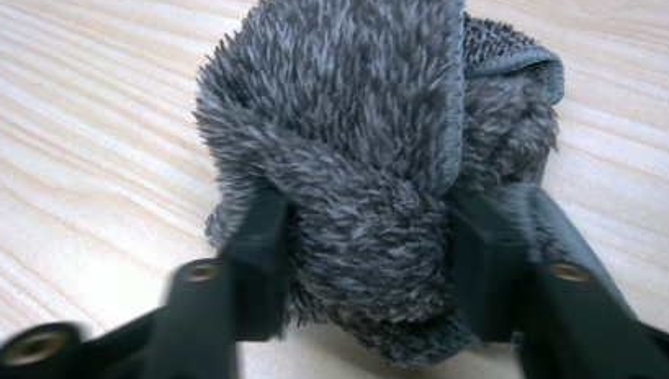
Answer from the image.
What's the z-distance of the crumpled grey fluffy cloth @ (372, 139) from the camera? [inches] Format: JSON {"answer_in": 3.3}
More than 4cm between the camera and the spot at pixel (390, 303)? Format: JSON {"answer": true}
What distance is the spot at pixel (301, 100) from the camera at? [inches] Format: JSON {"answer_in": 3.5}
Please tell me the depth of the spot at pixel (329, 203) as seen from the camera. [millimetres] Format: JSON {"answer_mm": 83}
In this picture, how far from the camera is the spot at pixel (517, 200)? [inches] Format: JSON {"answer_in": 3.7}
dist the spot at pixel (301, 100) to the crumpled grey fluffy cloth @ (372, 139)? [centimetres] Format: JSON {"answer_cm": 2.0}
